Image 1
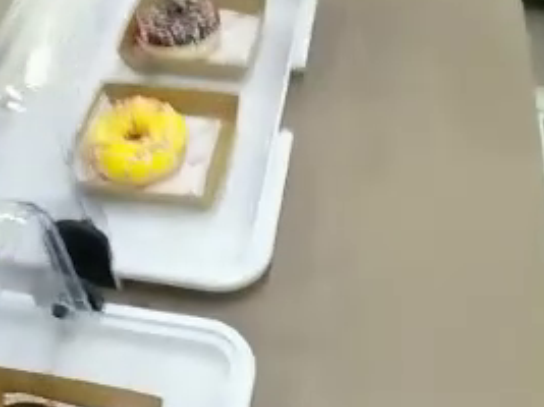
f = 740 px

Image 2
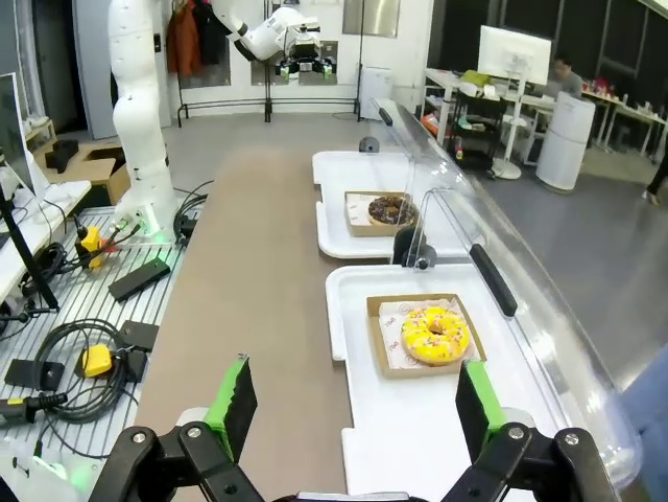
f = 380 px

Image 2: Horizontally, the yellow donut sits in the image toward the right.
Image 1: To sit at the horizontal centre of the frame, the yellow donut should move right.
